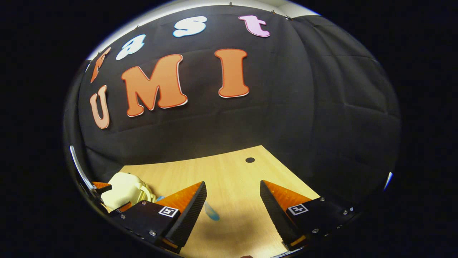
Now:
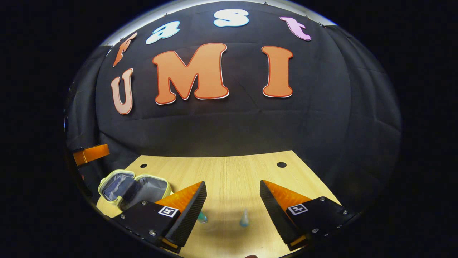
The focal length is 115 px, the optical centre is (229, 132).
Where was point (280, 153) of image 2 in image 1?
[249, 149]
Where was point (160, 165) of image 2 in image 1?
[141, 172]
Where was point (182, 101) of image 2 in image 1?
[149, 112]
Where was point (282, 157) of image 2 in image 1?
[250, 153]
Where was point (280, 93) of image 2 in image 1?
[236, 93]
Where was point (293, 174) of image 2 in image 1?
[261, 167]
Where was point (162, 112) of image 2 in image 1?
[134, 123]
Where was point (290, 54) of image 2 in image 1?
[244, 54]
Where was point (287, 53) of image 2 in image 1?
[240, 54]
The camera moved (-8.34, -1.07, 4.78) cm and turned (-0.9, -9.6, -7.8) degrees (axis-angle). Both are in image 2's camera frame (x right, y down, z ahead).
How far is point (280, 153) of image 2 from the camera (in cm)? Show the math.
Same point in image 1: (249, 149)
Lens distortion: too large to triangulate
Estimated depth ≈ 62.7 cm
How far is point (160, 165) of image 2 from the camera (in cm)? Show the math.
Same point in image 1: (141, 172)
Lens distortion: too large to triangulate
Estimated depth ≈ 59.4 cm
